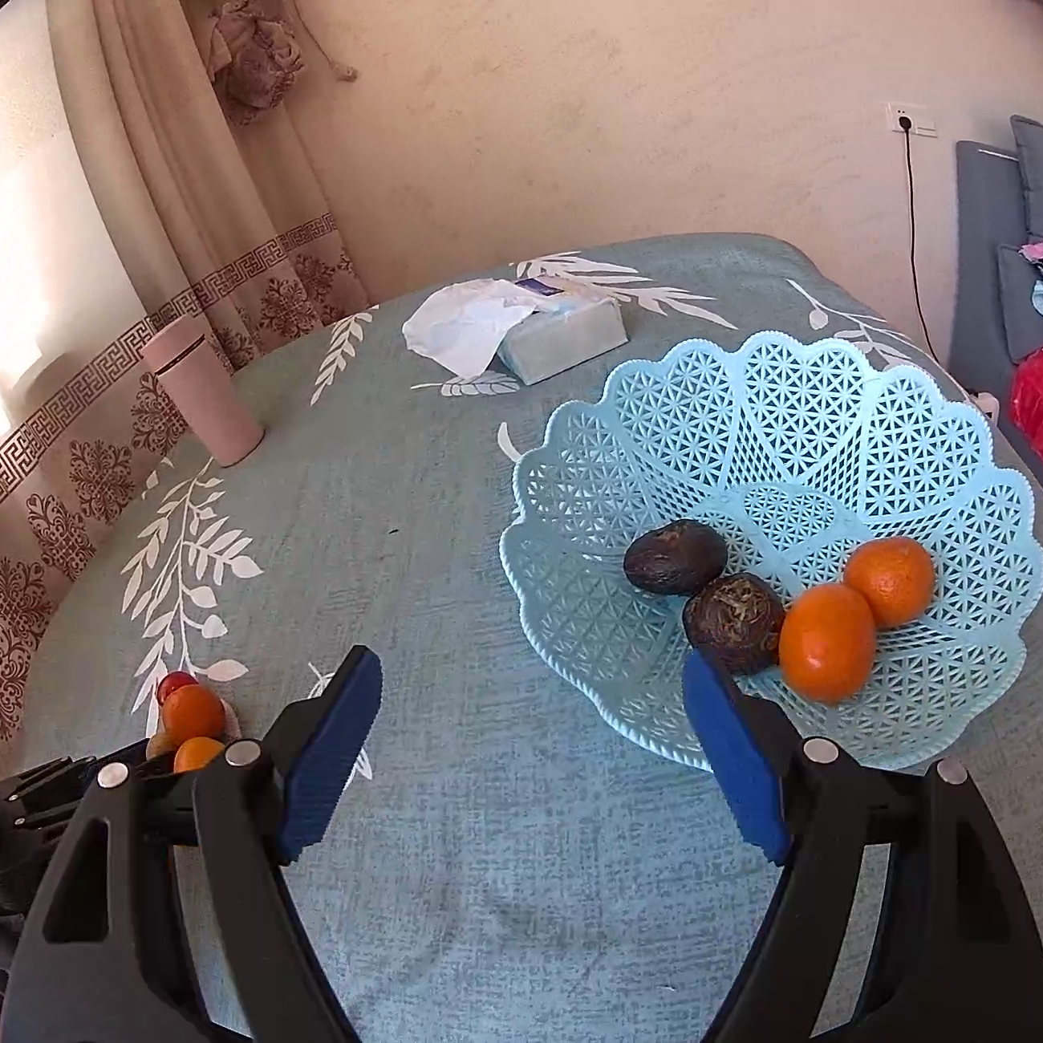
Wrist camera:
<question>Would a gripper starting at the right edge of the image have less or more risk of hitting the basket at pixel (784, 443) than one at the left edge?
A: less
B: more</question>
<answer>B</answer>
<question>If a crop mistakenly cut the part of the basket at pixel (784, 443) out of the photo, which half was kept, right or left?
A: right
B: left</question>
<answer>B</answer>
